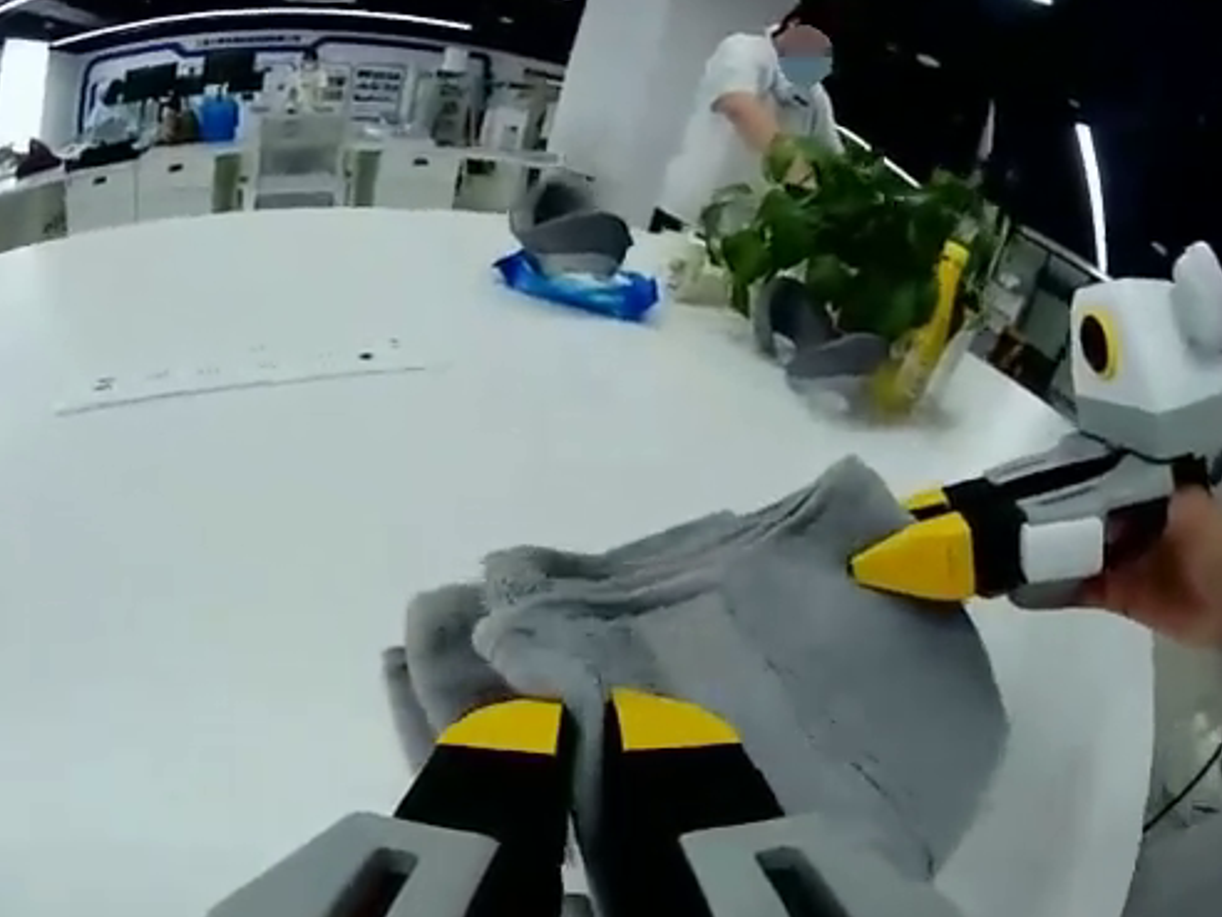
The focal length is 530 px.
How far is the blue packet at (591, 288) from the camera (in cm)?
57.2
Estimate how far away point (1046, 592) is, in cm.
13.9
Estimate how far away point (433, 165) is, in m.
2.17
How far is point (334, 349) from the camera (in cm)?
34.4
